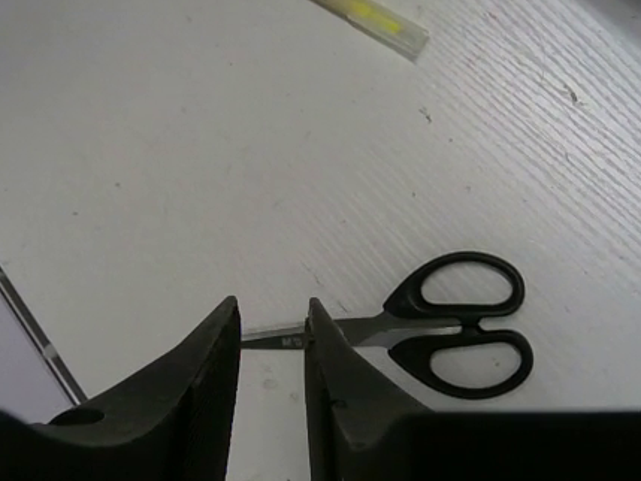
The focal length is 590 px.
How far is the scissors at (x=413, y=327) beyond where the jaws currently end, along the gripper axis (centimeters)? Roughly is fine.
~6 cm
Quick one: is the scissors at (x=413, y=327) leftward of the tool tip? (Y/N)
N
